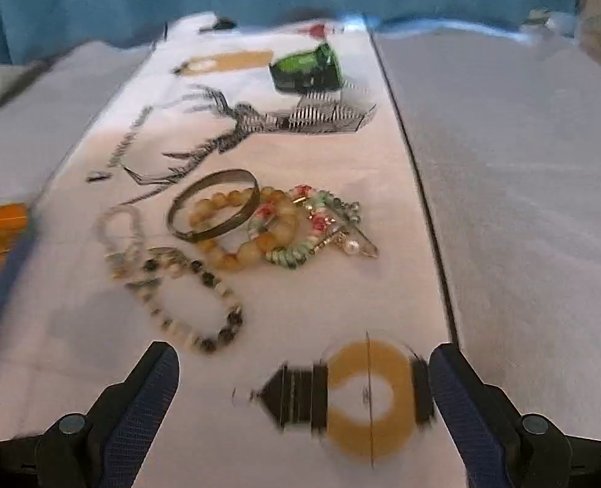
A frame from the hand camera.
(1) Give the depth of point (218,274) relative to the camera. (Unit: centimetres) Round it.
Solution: Looks like 21cm.
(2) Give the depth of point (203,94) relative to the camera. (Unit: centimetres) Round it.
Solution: Looks like 36cm.
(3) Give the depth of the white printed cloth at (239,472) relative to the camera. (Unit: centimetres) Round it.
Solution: Looks like 14cm.
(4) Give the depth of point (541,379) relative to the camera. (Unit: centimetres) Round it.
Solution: Looks like 15cm.
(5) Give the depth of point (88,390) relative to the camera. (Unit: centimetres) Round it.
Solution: Looks like 16cm.
